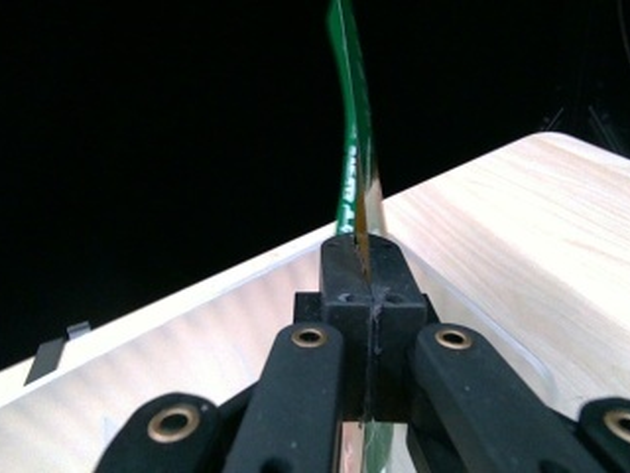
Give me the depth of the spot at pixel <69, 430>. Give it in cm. Maybe 21.4 centimeters.
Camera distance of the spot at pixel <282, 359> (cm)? Looks like 6.4 centimeters.
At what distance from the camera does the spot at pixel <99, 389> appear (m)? The depth is 0.210 meters.
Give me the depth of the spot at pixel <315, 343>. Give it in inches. Maybe 2.7 inches.
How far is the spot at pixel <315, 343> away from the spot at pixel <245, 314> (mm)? Roughly 160 millimeters.
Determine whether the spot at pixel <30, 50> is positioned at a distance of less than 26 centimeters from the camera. no
